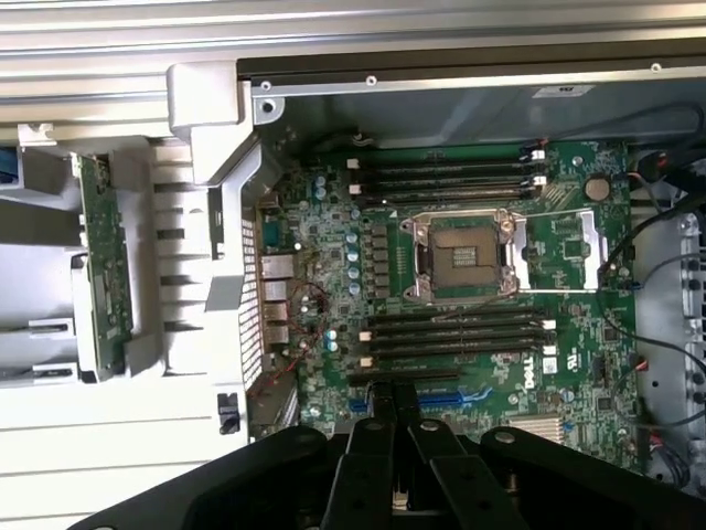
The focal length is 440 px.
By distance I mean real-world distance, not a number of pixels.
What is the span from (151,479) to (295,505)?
34.1cm

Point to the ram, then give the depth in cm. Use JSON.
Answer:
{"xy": [105, 266], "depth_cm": 30.8}

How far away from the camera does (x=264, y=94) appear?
8.05 inches

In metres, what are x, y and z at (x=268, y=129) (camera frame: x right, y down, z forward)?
(-0.042, -0.071, 0.219)

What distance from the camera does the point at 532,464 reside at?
0.092 metres

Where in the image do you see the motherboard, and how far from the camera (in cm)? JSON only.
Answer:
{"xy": [332, 277], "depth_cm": 35.5}

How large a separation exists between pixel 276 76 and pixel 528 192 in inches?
9.09

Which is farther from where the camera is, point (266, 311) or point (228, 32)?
point (228, 32)

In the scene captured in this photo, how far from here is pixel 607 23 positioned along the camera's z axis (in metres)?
0.357

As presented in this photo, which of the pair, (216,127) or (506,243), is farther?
(506,243)

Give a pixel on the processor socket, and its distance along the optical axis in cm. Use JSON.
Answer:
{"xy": [463, 257], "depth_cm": 35.4}

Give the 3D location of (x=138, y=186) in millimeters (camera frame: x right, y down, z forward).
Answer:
(-179, -70, 361)

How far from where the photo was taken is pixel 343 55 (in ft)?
0.667

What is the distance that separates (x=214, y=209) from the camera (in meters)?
0.220

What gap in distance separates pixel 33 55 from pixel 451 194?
372 mm

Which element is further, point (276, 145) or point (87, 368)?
point (87, 368)

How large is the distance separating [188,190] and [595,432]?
39.8 cm

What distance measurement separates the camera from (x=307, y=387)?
0.357 meters

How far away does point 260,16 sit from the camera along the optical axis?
0.360 metres

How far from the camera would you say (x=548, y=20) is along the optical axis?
35.7 cm
